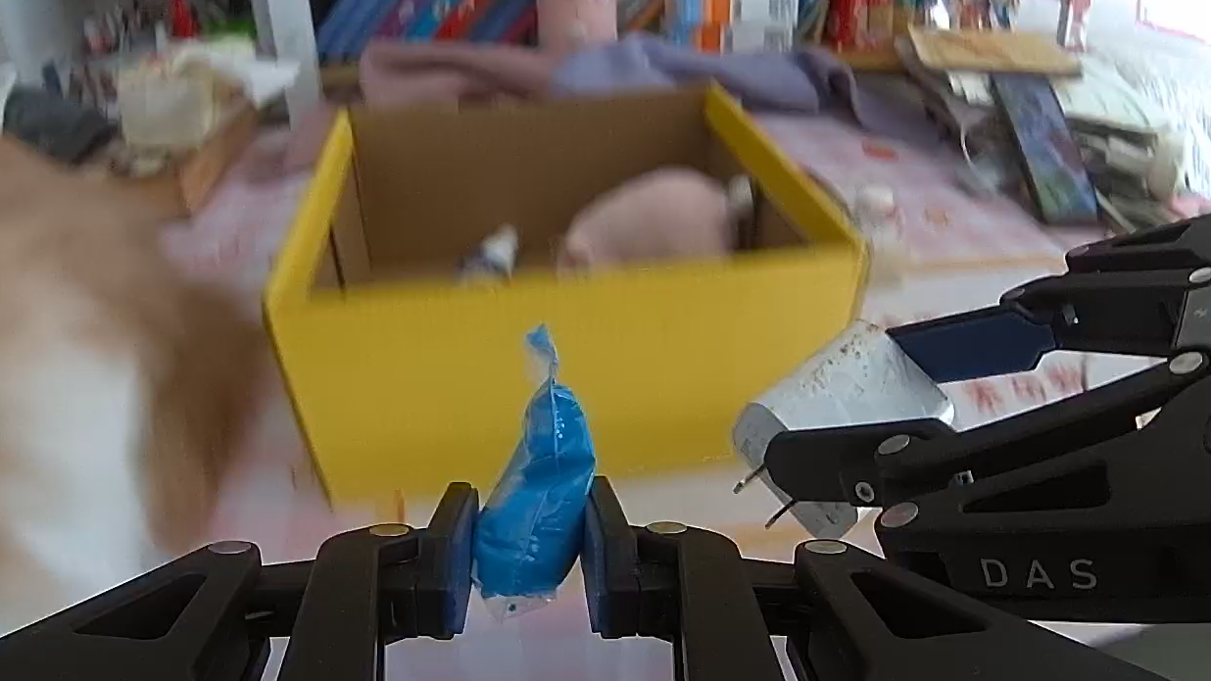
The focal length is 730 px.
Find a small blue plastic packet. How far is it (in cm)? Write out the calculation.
Pixel: (538, 498)
Opposite edges: (507, 613), (568, 388)
Apparent span = sqrt((568 - 507)**2 + (613 - 388)**2) = 233 px
True span ~ 4.5 cm
Depth = focal length * true span / apparent span = 730 * 4.5 / 233 = 14.1 cm
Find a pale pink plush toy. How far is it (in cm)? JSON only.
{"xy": [655, 228], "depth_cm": 39.1}
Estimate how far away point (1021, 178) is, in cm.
55.7
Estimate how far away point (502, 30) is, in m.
0.79
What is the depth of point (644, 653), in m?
0.28
